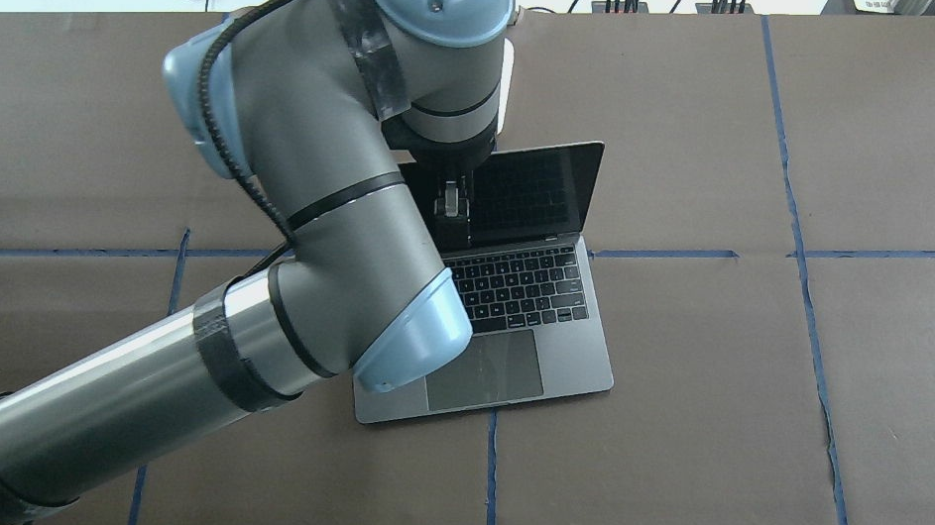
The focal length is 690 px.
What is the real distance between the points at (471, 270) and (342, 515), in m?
0.33
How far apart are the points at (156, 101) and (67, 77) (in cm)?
13.6
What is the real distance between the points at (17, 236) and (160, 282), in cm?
20.2
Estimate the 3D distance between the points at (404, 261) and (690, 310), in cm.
56.7
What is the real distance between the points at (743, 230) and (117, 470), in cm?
76.7
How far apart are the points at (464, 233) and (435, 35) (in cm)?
53.2
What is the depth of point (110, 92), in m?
0.98
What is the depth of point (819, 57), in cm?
101.8
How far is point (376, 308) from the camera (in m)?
0.38
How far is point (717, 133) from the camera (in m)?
0.97
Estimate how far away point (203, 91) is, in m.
0.36
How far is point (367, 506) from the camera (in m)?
0.79
